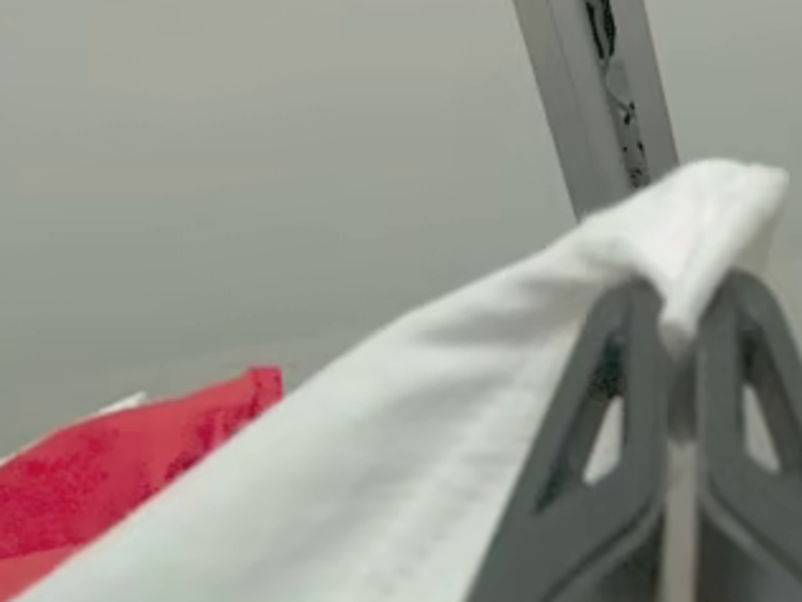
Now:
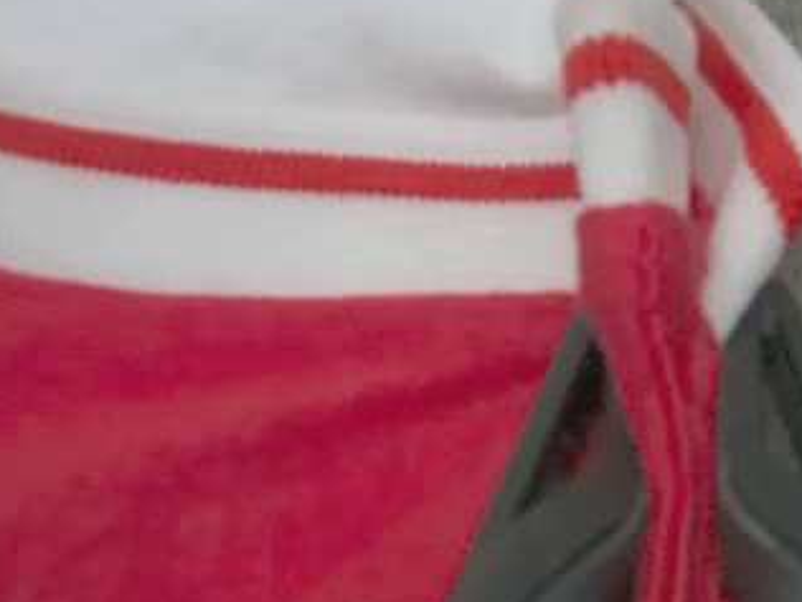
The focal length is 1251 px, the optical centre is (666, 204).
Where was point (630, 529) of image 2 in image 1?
on the gripper
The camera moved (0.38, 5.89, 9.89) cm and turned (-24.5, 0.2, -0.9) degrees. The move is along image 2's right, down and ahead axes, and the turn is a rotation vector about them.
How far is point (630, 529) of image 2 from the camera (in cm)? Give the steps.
Match in image 1: it moves with the camera, so can't triangulate
Depth by eye ≈ 7.7 cm
